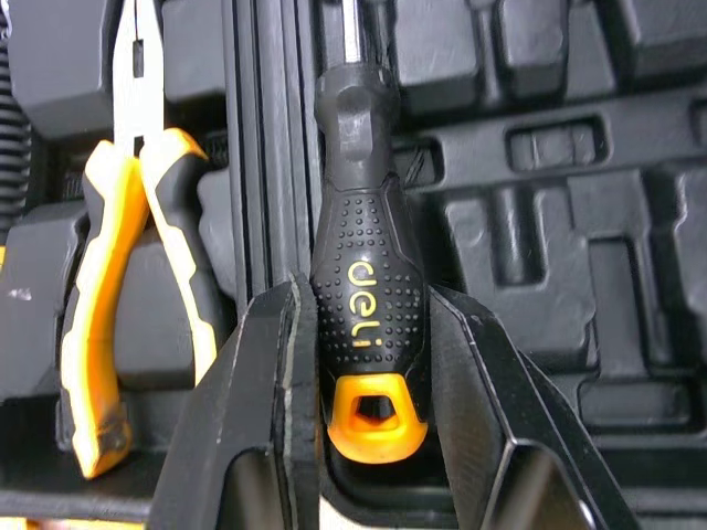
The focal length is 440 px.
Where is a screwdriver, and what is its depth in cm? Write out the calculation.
Pixel: (369, 286)
Opposite edges: (317, 236), (412, 227)
Apparent span = √((412 − 317)² + (236 − 227)²) = 95 px
Actual span ≈ 2.0 cm
Distance = focal length × actual span / apparent span = 440 × 2.0 / 95 = 9.3 cm
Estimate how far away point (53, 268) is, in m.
0.14
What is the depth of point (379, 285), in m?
0.09
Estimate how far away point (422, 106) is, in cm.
11.9
